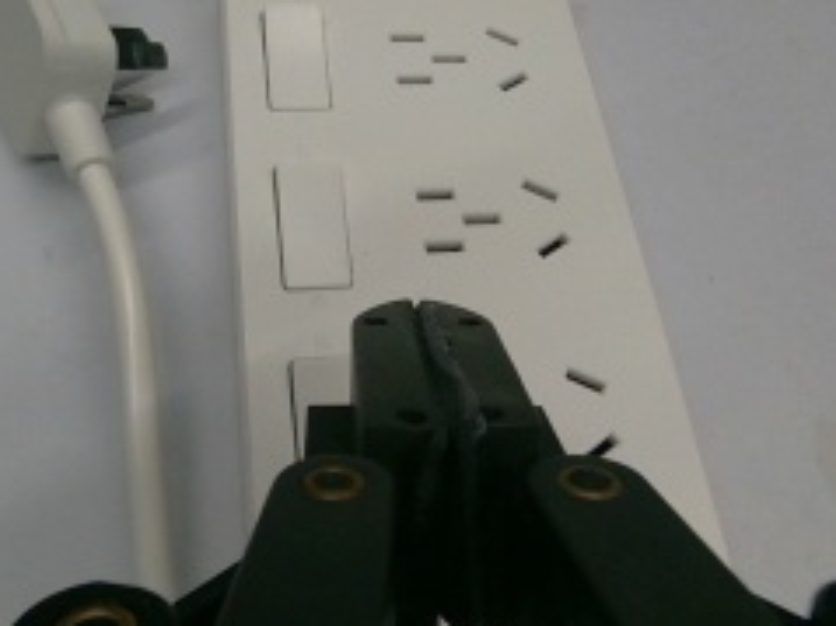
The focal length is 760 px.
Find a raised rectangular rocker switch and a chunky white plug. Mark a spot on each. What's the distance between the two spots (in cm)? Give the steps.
Raised rectangular rocker switch: at (299, 57), depth ≈ 17.1 cm
Chunky white plug: at (40, 36), depth ≈ 15.2 cm
Offset in the image plane ≈ 5.1 cm
Depth offset = 17.1 - 15.2 = 1.9 cm
Total distance = √(offset in the image plane² + depth offset²) = √(5.1² + 1.9²) = 5.4 cm
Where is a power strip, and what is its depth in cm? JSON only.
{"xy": [445, 166], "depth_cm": 16.4}
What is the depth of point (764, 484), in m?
0.170
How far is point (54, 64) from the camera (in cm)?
15.4
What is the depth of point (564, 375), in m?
0.148
